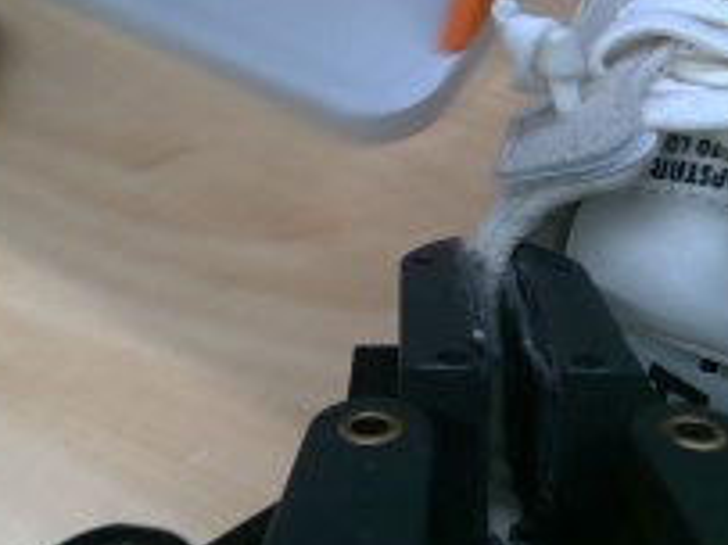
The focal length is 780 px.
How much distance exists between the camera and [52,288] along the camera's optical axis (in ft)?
0.68

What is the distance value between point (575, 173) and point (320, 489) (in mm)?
52

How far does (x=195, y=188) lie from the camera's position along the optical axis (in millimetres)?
216

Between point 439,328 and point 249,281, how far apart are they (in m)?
0.12

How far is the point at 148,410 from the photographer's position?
19.0cm

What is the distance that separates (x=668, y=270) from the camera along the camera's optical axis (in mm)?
96

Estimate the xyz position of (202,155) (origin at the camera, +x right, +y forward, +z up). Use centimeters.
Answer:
(-4.4, 22.1, 3.2)

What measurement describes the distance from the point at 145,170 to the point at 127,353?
5.4 cm

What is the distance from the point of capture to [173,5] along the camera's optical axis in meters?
0.23

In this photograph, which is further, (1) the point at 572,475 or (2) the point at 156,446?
(2) the point at 156,446

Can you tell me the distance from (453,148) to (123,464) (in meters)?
0.12

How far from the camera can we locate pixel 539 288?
3.69 inches

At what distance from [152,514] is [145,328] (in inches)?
1.82

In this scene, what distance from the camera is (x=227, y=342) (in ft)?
0.64

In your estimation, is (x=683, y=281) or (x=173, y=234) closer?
(x=683, y=281)

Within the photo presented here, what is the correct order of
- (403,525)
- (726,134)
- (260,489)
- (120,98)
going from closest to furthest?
(403,525) < (726,134) < (260,489) < (120,98)

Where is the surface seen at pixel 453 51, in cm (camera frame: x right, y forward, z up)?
(2.5, 21.1, 6.0)

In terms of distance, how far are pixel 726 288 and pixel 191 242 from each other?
0.483 feet

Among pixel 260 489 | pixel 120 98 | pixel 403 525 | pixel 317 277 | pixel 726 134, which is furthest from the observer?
pixel 120 98

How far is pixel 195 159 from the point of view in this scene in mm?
220

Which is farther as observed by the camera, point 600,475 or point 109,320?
point 109,320

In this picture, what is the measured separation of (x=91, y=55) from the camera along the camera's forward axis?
0.24 meters

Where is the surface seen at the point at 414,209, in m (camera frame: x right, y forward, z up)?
(0.014, 0.206, 0.017)
